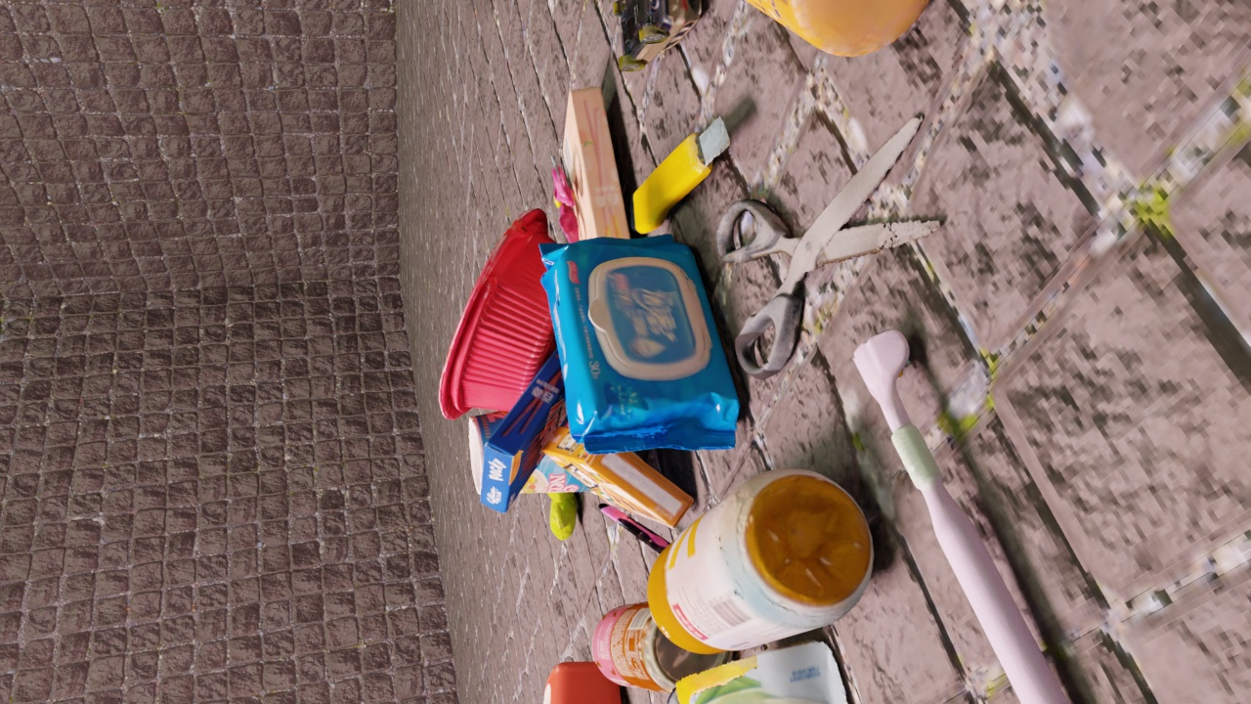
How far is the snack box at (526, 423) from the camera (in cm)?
72.3
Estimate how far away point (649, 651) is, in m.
0.57
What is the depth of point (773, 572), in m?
0.41
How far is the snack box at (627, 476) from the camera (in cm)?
64.1
